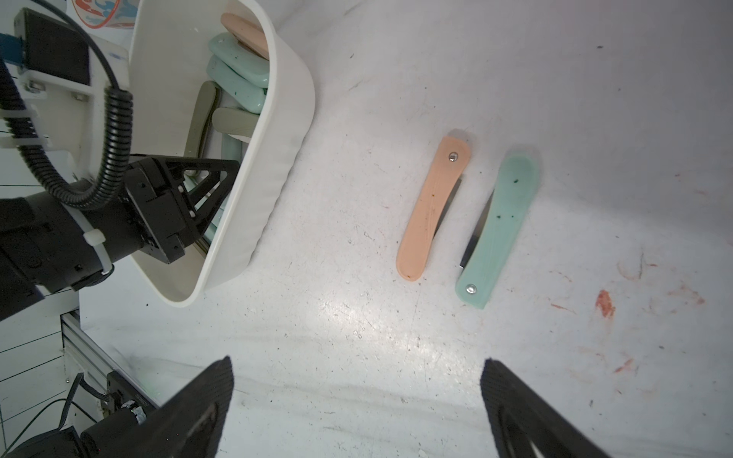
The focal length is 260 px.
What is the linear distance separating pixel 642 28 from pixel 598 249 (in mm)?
110

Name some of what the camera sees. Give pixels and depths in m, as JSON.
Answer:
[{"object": "teal knife", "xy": [497, 233], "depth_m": 0.164}, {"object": "pink knife", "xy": [430, 210], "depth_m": 0.181}]

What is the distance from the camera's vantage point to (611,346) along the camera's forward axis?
0.152 meters

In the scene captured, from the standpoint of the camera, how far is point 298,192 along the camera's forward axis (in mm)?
241

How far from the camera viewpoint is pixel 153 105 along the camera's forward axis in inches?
10.08

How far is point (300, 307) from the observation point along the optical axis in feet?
0.831

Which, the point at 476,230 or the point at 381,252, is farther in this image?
the point at 381,252

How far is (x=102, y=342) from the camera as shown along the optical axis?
18.19 inches

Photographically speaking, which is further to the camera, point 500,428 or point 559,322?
point 559,322

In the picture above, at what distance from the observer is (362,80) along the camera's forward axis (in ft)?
0.664

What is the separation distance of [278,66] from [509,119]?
0.150 metres

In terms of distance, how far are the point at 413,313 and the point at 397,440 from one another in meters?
0.109

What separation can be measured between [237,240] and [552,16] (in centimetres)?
25.9

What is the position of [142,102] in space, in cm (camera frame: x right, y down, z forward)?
(-20.6, -11.4, 24.8)

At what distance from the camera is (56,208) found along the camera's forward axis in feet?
0.487

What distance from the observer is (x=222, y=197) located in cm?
23.8

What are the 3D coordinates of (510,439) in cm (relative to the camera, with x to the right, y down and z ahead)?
(4.9, 6.2, 8.1)

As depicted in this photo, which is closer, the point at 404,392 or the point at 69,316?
the point at 404,392
